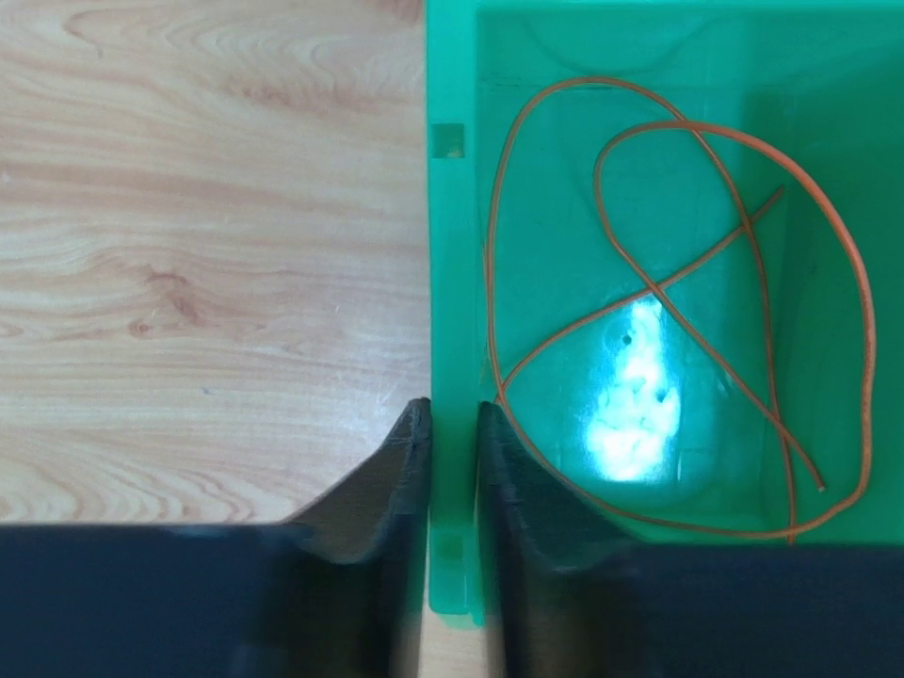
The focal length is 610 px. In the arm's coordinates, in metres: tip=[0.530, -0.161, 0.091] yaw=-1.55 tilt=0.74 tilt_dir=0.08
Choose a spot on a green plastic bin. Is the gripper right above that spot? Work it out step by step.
Green plastic bin: at (889, 88)
Where the gripper would land: (457, 422)
Error right in the picture ≈ 0.105 m
Error up in the picture ≈ 0.082 m
Picture right, in the arm's axes = (cos(yaw), sin(yaw)) = (cos(-1.55), sin(-1.55)) = (0.021, -1.000)
Picture up, in the arm's axes = (-sin(yaw), cos(yaw)) = (1.000, 0.021)
Move = error right × picture right + error up × picture up = 0.105 × (0.021, -1.000) + 0.082 × (1.000, 0.021) = (0.084, -0.103) m
Target = tip + move = (0.530, -0.161) + (0.084, -0.103) = (0.614, -0.264) m
Length of the move = √(0.084² + (-0.103)²) = 0.133 m
Lined up (within 0.02 m)? 0.133 ≥ 0.02, so no
